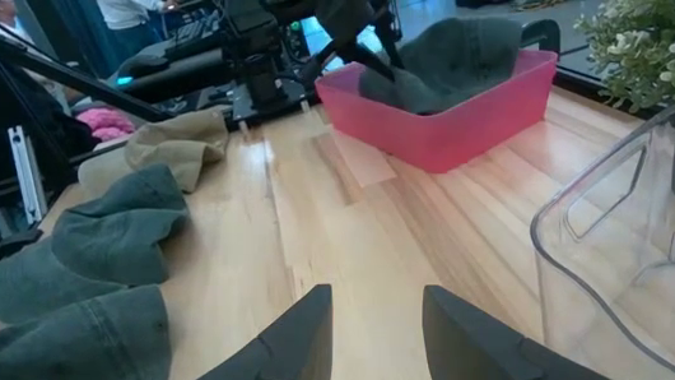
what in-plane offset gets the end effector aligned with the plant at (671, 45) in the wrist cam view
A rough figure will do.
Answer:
right by 7 inches and up by 3 inches
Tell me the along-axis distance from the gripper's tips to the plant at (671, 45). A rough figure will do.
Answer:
6 inches
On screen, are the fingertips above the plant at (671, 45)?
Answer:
no
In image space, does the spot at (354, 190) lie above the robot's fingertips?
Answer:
yes
